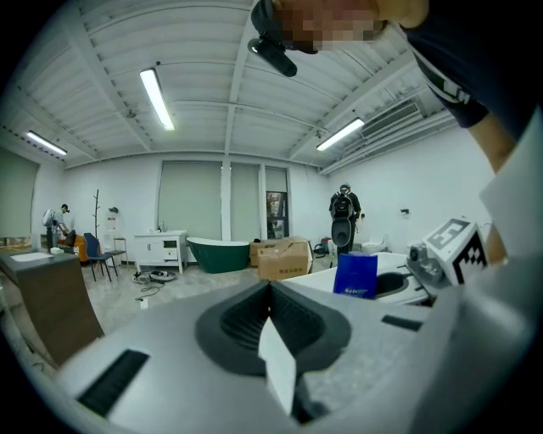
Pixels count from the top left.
**Question:** How far does point x=277, y=275 lie from the point of view of this shot? Report lengths in m. Tell me briefly.
**Answer:** Maybe 1.80 meters.

**Question:** Could you check which is nearer to the camera, point x=286, y=147 or the green tub? Tell me briefly. It may not be in the frame, in which case answer "can't see it".
**Answer:** I'd say the green tub.

